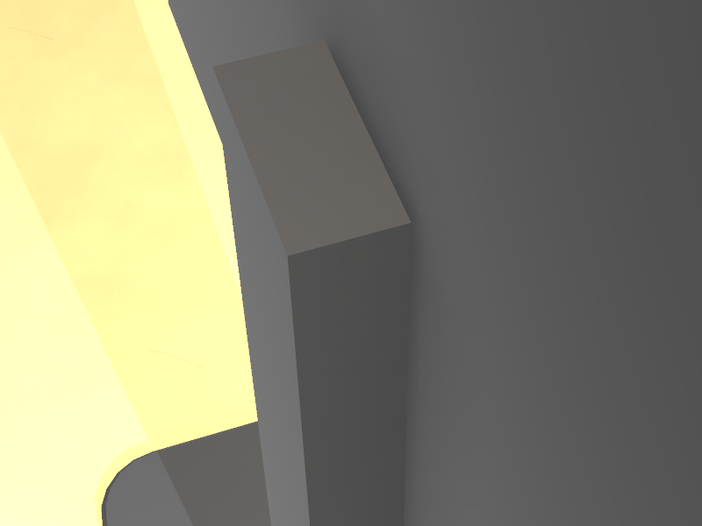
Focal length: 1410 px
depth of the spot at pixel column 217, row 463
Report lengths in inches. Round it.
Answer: 22 in.
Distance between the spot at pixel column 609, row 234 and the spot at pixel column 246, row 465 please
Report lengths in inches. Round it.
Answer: 15 in.
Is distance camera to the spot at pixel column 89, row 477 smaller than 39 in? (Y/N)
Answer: Y.
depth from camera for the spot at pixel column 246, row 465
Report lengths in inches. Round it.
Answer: 22 in.
